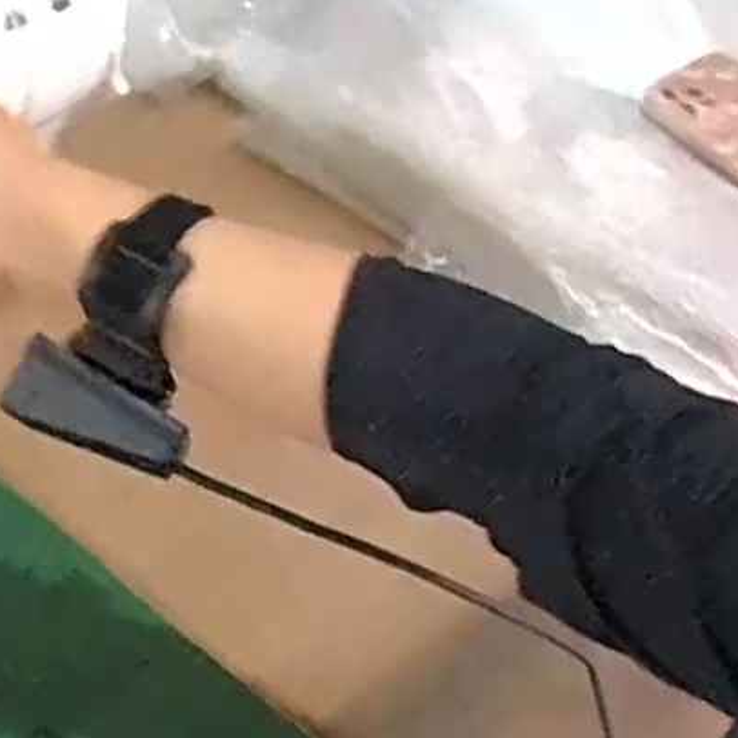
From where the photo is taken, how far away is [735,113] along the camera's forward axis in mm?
744

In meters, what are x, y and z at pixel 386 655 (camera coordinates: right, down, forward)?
(0.008, 0.137, 0.538)

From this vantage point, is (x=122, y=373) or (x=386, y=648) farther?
(x=386, y=648)

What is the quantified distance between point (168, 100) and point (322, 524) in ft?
1.411

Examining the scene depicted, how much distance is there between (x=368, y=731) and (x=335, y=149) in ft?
1.187

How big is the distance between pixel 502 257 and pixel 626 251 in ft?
0.231

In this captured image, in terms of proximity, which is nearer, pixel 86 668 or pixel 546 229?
pixel 86 668

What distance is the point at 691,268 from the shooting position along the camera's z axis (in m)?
0.628

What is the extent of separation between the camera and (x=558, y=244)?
647mm

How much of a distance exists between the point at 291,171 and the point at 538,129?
0.160 meters

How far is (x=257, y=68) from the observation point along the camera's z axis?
0.733 m

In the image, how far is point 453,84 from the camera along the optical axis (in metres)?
0.711

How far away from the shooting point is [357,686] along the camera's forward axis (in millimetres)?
539

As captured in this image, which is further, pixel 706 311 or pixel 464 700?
pixel 706 311

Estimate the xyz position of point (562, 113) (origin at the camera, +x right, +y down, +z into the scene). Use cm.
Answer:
(12.2, -16.1, 73.1)

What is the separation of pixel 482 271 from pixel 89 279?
0.316 metres

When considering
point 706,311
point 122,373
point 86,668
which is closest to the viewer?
point 122,373

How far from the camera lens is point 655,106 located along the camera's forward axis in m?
0.747

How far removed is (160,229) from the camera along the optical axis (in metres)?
0.409

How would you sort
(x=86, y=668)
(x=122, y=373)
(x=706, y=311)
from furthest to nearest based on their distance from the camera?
(x=706, y=311) → (x=86, y=668) → (x=122, y=373)

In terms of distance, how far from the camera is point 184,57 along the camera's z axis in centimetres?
63.4

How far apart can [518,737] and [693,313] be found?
0.244 m

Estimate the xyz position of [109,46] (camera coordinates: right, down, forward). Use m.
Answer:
(-0.135, -0.168, 0.598)
